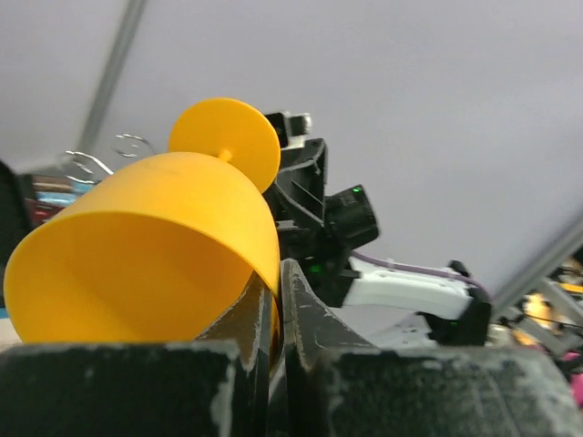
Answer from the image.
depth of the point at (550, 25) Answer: Roughly 669 millimeters
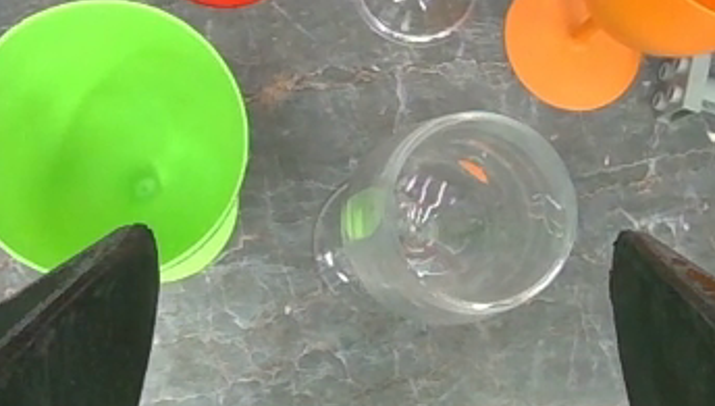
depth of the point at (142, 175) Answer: Roughly 369 millimeters
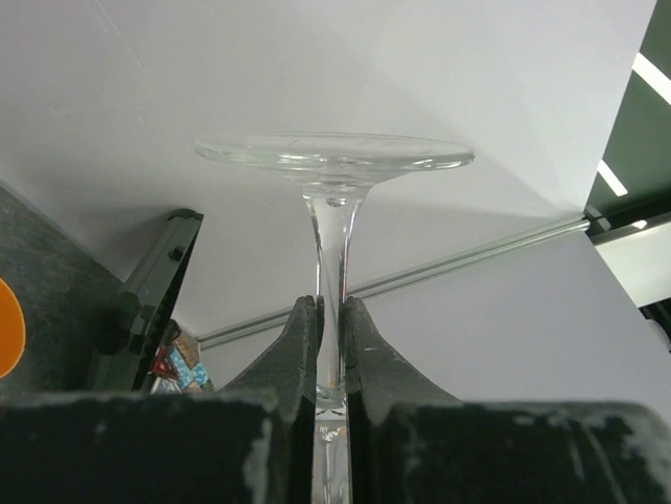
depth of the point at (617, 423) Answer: Roughly 33 millimeters
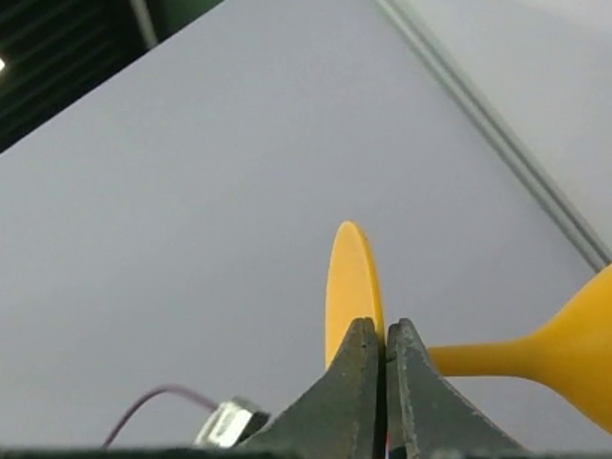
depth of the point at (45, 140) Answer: Roughly 910 millimeters
